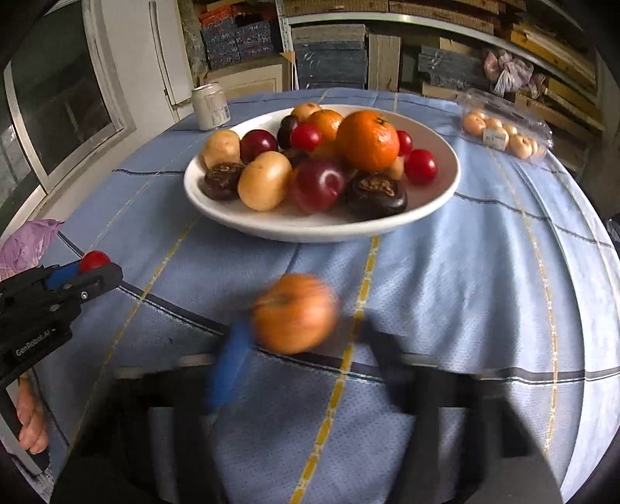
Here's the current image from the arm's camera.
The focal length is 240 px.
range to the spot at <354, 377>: 10.7 cm.
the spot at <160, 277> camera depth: 16.3 cm.
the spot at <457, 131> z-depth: 28.8 cm.
